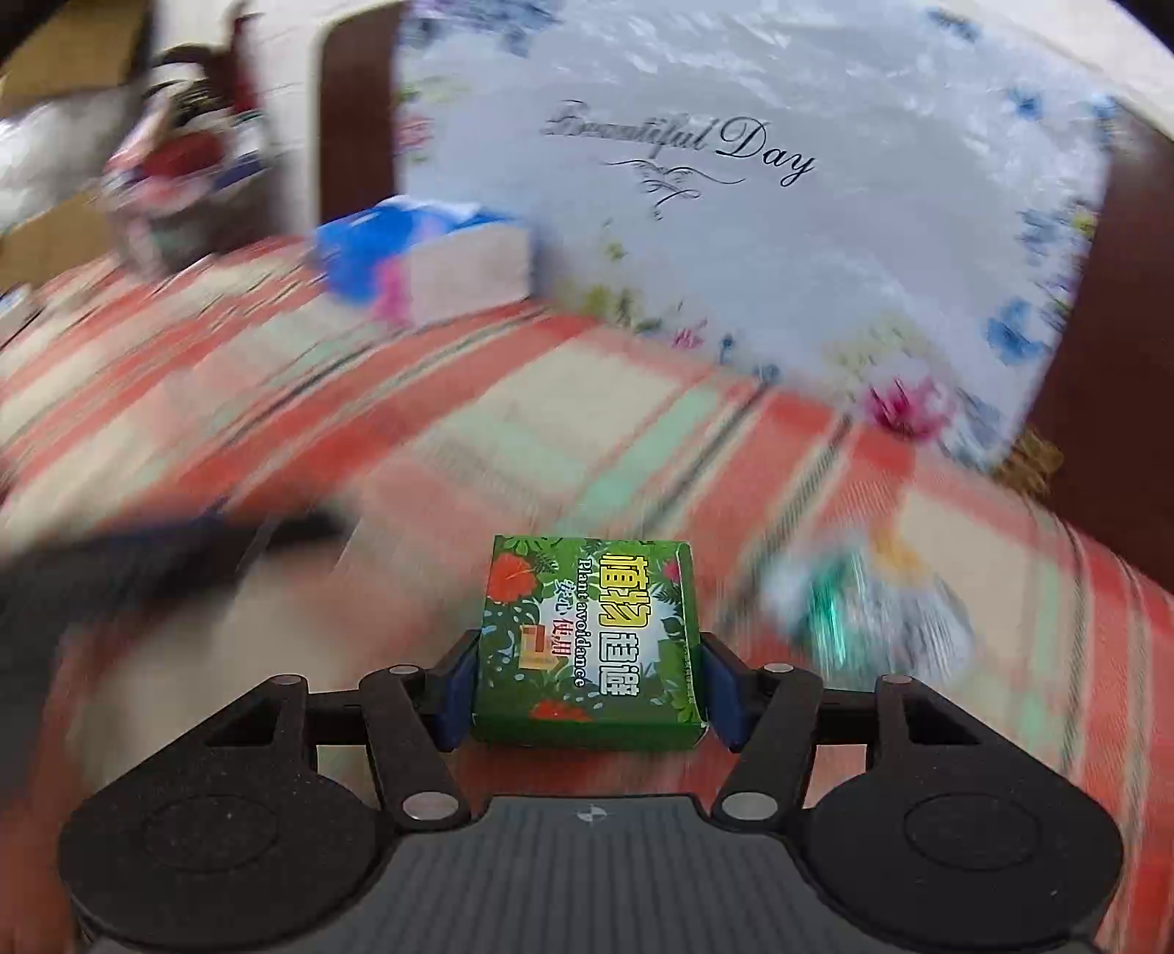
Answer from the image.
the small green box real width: 2.1 in
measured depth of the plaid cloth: 9.4 in
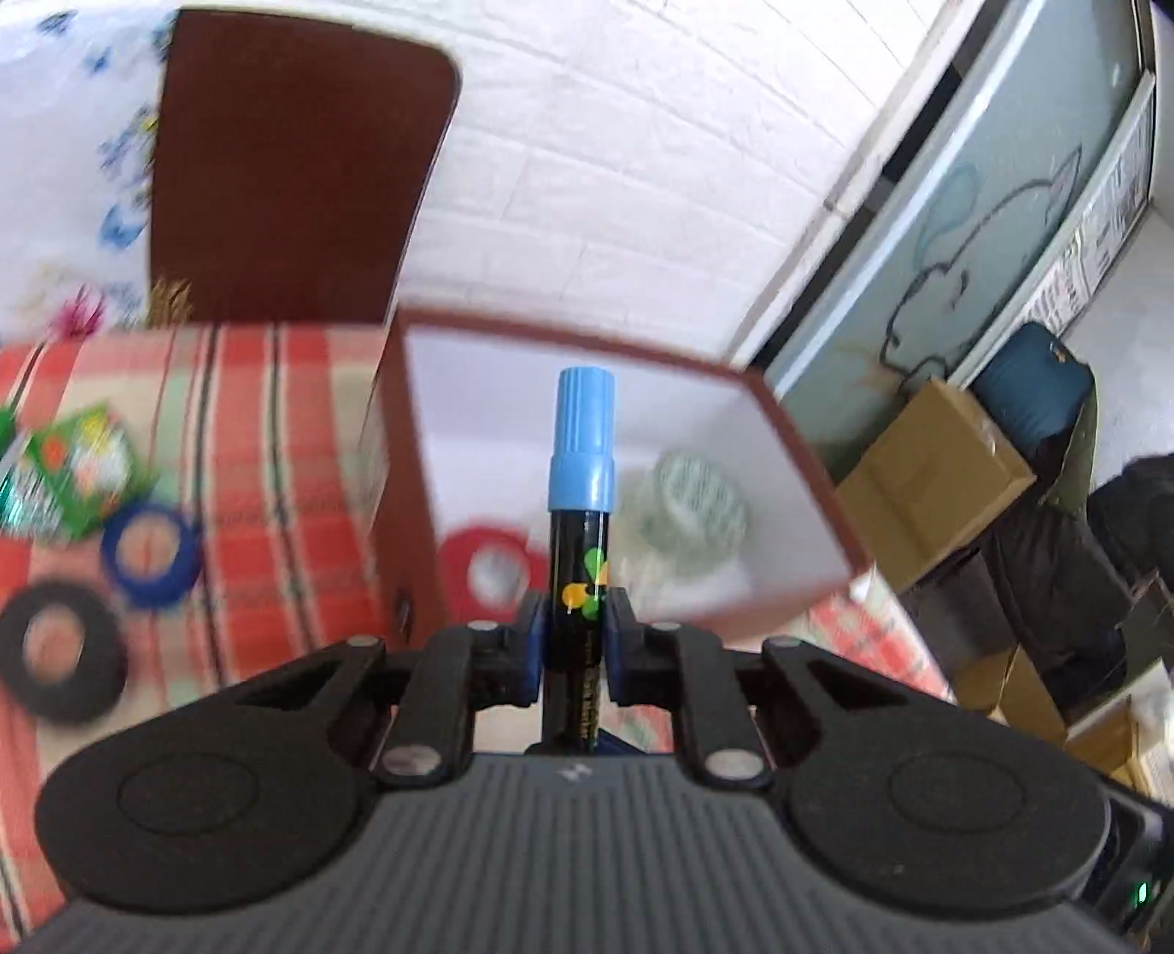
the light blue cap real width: 0.6 in
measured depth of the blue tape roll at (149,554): 8.5 in
